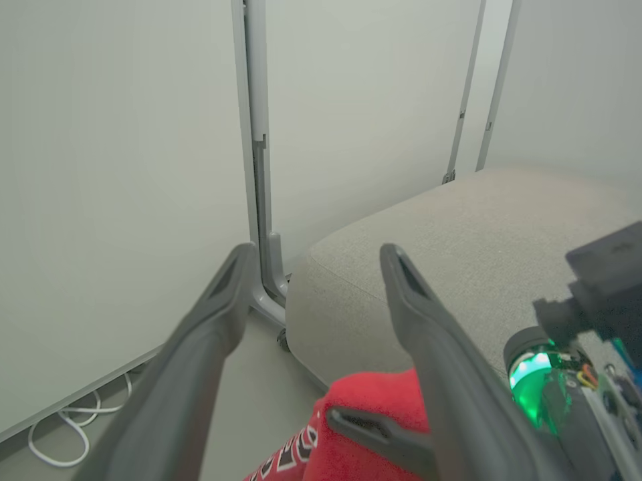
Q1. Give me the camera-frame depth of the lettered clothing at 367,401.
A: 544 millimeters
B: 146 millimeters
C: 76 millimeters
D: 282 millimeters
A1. B

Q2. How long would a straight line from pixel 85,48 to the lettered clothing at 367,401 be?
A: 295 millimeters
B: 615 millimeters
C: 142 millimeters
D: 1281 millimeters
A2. B

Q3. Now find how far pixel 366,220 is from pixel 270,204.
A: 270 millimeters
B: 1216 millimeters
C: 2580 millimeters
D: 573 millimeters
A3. A

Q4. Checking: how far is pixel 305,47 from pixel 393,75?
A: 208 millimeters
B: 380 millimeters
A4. B

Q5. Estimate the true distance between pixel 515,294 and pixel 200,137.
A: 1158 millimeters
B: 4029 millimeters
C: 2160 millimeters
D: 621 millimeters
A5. D

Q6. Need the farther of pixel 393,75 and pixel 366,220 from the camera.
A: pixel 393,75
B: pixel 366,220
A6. A

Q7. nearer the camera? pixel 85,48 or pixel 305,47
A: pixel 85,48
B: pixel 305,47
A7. A

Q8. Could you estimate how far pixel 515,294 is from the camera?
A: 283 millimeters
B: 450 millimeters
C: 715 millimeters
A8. B

